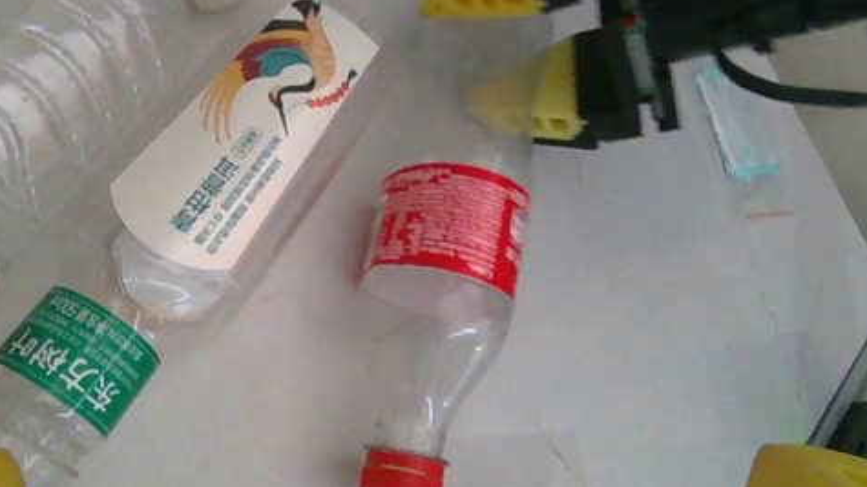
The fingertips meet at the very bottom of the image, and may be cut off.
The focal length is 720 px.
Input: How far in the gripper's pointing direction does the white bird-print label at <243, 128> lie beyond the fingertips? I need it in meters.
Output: 0.153 m
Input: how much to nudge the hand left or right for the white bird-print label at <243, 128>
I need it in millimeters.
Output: 44 mm to the left
